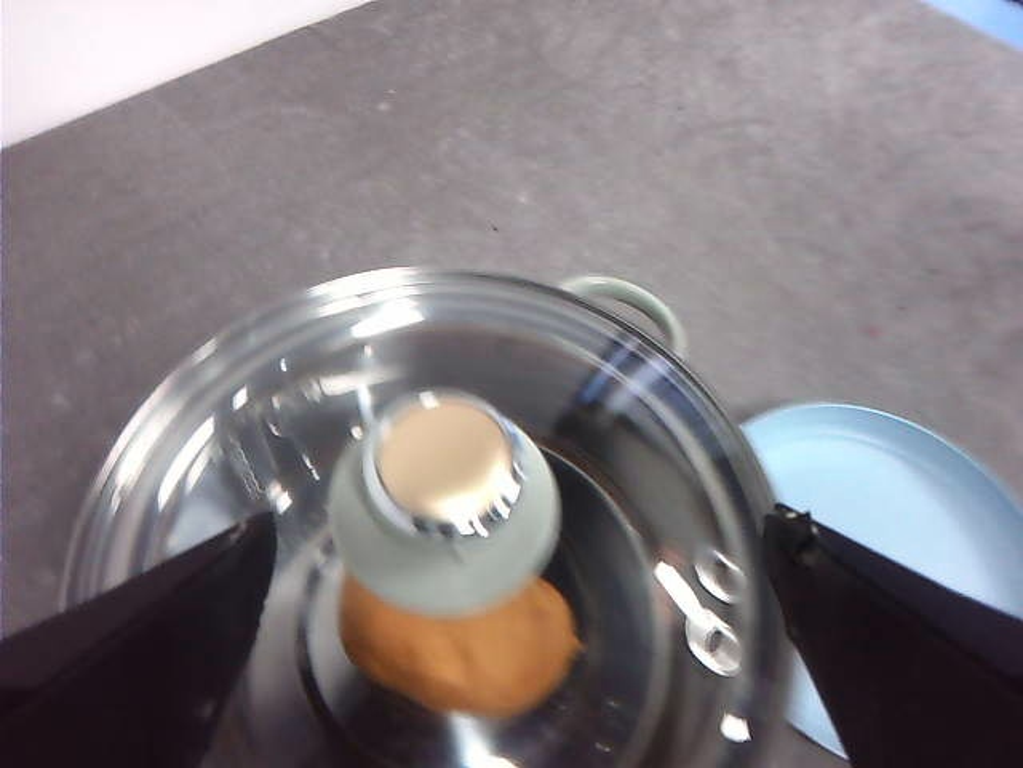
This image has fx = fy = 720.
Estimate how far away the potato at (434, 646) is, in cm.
29.3
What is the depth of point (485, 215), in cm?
53.9
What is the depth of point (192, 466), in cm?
27.6
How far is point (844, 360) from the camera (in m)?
0.488
